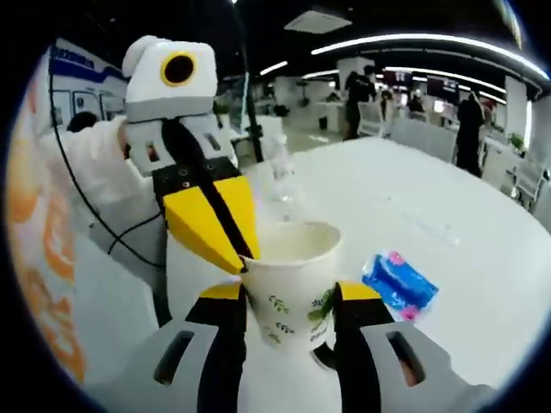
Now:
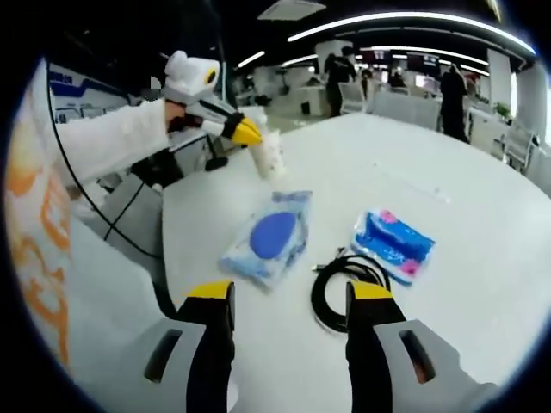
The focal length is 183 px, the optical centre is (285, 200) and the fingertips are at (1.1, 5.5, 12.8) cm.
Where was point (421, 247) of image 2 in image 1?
[424, 295]
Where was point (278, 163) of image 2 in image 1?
[291, 187]
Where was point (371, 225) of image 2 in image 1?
[378, 268]
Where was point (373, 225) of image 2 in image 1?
[380, 268]
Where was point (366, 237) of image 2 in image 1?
[372, 279]
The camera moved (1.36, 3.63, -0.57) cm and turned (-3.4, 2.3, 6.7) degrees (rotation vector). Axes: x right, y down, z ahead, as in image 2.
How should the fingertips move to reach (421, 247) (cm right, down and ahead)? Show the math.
In image 1: (424, 295)
Lens distortion: too large to triangulate
Estimated depth ≈ 20.9 cm
Right of the camera ≈ 20.1 cm
Down from the camera ≈ 6.9 cm
Offset = (right, down, depth) - fingertips = (20.1, 6.9, 20.9) - (1.1, 5.5, 12.8) = (19.0, 1.4, 8.1) cm
Between the fingers? no
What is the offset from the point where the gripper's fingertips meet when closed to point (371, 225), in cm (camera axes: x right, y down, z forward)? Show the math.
In image 1: (378, 268)
Lens distortion: too large to triangulate
Estimated depth ≈ 27.8 cm
Right of the camera ≈ 14.3 cm
Down from the camera ≈ 4.1 cm
Offset = (right, down, depth) - fingertips = (14.3, 4.1, 27.8) - (1.1, 5.5, 12.8) = (13.2, -1.4, 15.0) cm
Between the fingers? no
